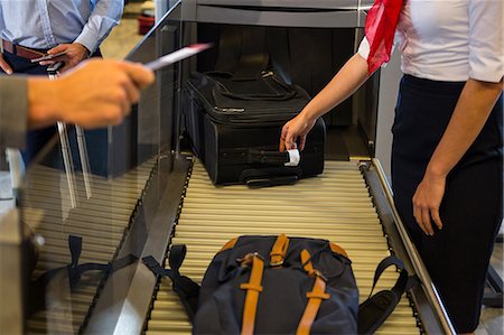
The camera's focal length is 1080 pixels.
distance camera the spot at pixel 338,234
[m] -> 3.47 metres
ok so the spot at pixel 309,157 and the spot at pixel 454,55, which one is further away from the camera in this shot -> The spot at pixel 309,157
The black suitcase at 248,129 closer than 8 metres to the lens? (yes/no) -> Yes
Find the depth of the spot at pixel 264,7. [m] -> 4.39 metres
